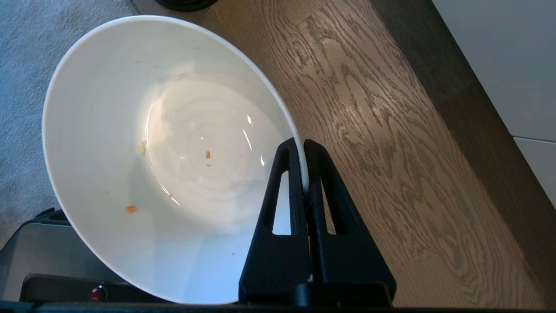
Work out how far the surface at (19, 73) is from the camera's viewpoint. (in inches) The surface at (19, 73) sits about 26 inches away.
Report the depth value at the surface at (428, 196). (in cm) That's 63 centimeters.
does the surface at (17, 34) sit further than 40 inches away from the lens Nope.
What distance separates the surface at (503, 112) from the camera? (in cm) Roughly 47 centimeters from the viewpoint.
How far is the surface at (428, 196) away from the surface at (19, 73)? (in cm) Around 99 centimeters, point to point.
